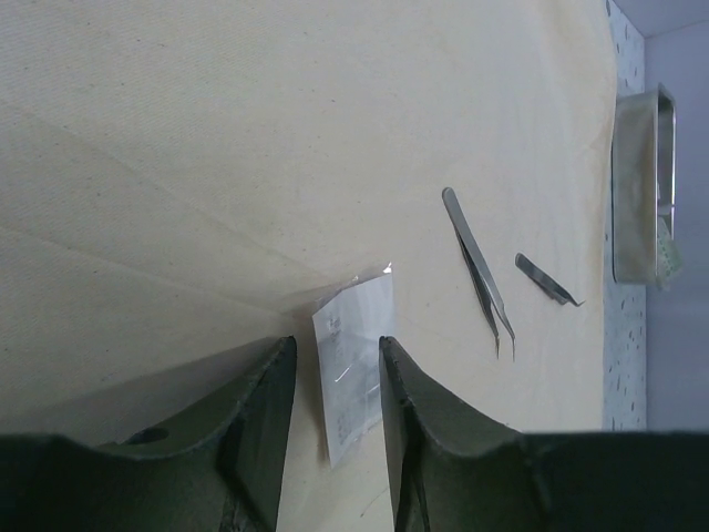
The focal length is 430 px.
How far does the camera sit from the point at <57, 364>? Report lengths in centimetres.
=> About 9.8 cm
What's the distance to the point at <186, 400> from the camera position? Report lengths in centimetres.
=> About 12.1 cm
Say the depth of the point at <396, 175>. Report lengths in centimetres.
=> About 18.9 cm
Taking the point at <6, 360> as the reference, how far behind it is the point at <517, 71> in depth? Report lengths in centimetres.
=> About 19.1 cm
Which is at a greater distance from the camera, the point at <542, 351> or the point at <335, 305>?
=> The point at <542, 351>
